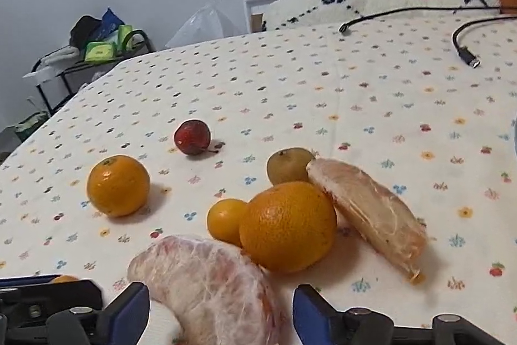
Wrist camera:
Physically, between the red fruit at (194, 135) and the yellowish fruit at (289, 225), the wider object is the yellowish fruit.
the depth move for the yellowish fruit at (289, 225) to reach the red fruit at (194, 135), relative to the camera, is farther
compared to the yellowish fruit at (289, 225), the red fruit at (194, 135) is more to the left in this shot.
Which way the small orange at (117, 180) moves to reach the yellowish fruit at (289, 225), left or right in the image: right.
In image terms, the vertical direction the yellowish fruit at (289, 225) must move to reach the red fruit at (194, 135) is up.
